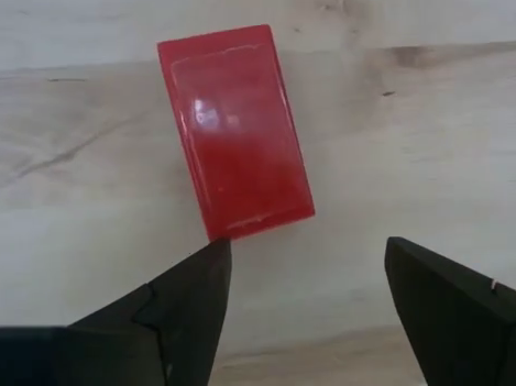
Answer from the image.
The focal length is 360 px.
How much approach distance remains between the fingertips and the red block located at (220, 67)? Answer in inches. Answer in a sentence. The red block located at (220, 67) lies ahead of the gripper tips, along the gripper axis, by 0.7 in.
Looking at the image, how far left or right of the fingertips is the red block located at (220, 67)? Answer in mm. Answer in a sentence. The sideways correction needed to align the end effector with the red block located at (220, 67) is 29 mm left.
